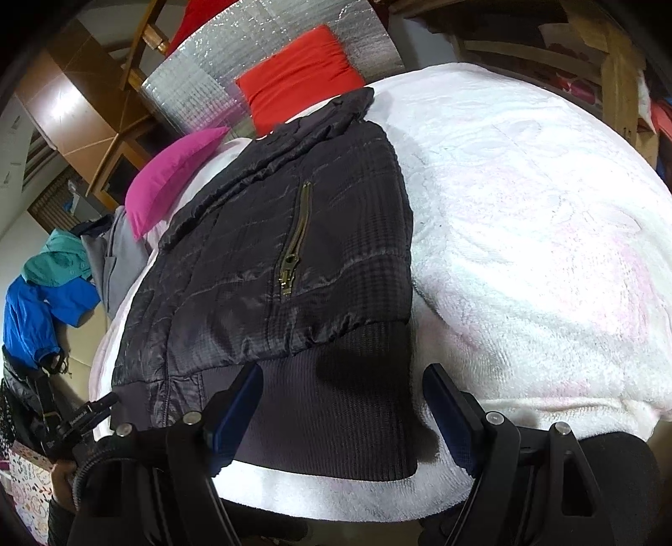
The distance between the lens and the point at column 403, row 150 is 0.246 meters.
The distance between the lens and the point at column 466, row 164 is 0.189 meters.
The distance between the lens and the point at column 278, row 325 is 0.150 meters.
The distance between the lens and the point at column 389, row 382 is 0.109 meters.
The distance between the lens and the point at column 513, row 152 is 0.170 meters.
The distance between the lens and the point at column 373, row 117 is 0.333 meters.
